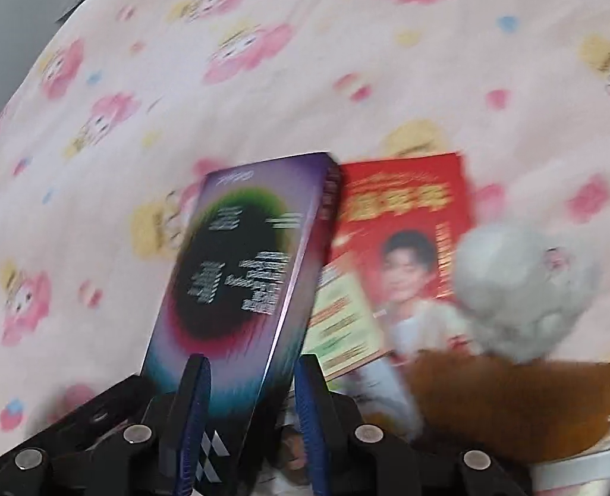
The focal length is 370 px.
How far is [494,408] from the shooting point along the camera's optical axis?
0.445 feet

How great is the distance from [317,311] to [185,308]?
2.69 inches

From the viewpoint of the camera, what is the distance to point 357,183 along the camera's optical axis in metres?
0.185

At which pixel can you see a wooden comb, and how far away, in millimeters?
[512, 410], 133 millimeters

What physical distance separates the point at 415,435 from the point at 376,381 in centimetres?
3.1

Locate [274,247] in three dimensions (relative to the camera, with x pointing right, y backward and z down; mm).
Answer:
(-14, -174, 0)

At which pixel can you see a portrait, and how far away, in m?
[411,219], 0.171 m

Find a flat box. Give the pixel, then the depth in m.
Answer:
[245, 273], 0.175 m

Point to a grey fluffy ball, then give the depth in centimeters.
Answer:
[518, 291], 12.8 centimeters

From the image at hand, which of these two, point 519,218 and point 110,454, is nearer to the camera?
point 110,454

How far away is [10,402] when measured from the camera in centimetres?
21.0

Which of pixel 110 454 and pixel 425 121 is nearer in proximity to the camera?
pixel 110 454

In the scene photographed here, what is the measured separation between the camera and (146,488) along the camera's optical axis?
59mm

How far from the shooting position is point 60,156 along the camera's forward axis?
0.313 m

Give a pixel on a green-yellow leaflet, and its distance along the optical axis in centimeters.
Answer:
[343, 320], 16.5 centimeters

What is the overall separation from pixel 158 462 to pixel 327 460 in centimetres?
3.8

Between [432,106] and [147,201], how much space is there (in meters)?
0.208

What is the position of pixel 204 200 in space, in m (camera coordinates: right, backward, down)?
(-0.058, -0.207, -0.028)

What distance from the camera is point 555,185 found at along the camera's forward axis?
172 mm

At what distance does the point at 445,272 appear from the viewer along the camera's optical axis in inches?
6.29

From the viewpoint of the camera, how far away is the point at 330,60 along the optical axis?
0.805 feet
